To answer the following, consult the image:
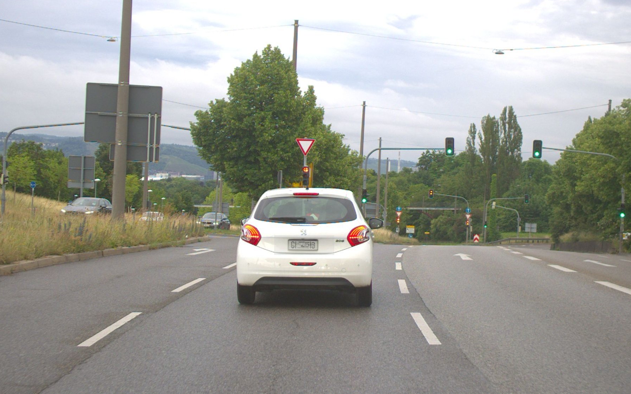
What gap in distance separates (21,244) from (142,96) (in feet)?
53.9

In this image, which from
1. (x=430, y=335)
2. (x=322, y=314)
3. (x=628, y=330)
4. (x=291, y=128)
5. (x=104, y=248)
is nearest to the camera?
(x=430, y=335)

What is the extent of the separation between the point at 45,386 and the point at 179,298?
22.2 feet

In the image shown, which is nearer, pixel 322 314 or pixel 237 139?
pixel 322 314

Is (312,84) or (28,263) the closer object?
(28,263)

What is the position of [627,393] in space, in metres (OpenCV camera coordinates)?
(2.26, 1.41, 8.77)

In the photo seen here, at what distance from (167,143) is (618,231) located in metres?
49.1

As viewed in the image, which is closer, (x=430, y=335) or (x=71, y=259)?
(x=430, y=335)

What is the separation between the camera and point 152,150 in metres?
36.9

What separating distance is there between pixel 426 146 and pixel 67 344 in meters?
59.9

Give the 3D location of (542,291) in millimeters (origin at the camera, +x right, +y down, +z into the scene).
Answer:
(3286, 1364, 17575)

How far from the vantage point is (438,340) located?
11.6 metres

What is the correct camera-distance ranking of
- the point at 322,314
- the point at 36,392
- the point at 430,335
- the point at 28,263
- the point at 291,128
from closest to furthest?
1. the point at 36,392
2. the point at 430,335
3. the point at 322,314
4. the point at 28,263
5. the point at 291,128

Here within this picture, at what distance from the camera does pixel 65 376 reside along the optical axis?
914cm

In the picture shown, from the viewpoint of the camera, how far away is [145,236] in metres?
31.2

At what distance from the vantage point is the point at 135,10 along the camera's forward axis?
36.4m

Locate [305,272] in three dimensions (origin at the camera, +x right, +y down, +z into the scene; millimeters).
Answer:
(-115, 858, 13853)

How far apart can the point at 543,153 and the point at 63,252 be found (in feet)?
160

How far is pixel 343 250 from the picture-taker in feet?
45.8

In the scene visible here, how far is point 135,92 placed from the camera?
1434 inches

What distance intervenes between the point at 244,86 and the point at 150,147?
2520 centimetres

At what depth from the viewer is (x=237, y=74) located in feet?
207

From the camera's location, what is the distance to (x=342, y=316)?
13.6m
